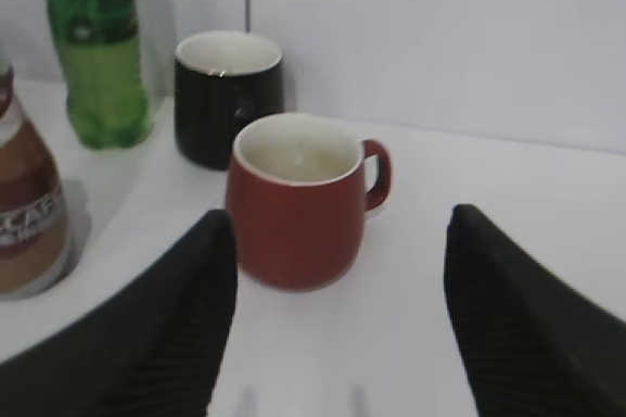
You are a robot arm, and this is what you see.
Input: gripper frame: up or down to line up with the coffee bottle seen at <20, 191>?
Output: In the end effector's frame, the vertical direction toward the coffee bottle seen at <20, 191> is down.
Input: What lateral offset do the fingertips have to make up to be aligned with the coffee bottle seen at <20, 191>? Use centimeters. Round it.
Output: 17 centimeters to the left.
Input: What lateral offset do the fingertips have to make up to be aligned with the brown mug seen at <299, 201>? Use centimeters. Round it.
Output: 2 centimeters to the left.
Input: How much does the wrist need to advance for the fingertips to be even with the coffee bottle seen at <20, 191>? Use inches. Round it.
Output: About 6 inches, forward only.
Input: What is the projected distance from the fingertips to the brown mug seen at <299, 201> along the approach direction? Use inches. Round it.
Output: The brown mug seen at <299, 201> is 6 inches ahead.
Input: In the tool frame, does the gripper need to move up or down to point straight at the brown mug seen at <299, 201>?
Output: In the gripper's frame, the vertical direction toward the brown mug seen at <299, 201> is down.
